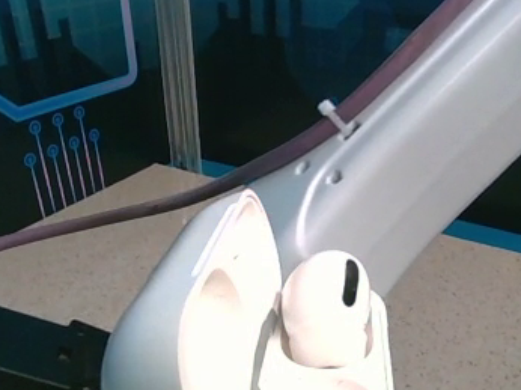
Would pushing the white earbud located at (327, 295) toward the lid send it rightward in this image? No.
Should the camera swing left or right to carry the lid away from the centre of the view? Right.
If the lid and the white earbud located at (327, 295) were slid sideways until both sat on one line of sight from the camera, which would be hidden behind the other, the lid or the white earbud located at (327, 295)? The white earbud.
